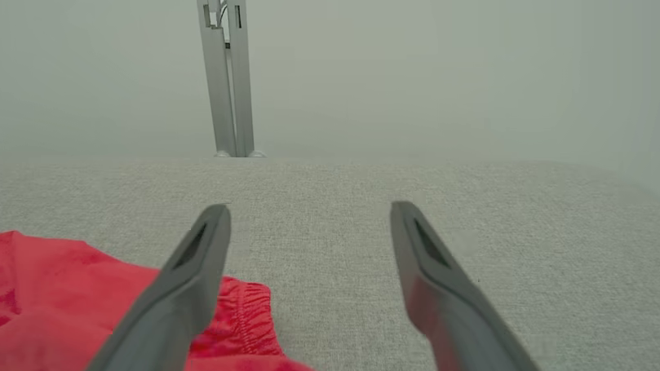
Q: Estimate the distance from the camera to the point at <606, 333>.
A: 10.2 inches
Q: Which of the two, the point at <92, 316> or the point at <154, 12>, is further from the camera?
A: the point at <154, 12>
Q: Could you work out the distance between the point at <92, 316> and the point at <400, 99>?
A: 24.4 inches
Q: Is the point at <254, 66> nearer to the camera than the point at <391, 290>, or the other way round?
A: the point at <391, 290>
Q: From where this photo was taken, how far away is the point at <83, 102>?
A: 27.9 inches
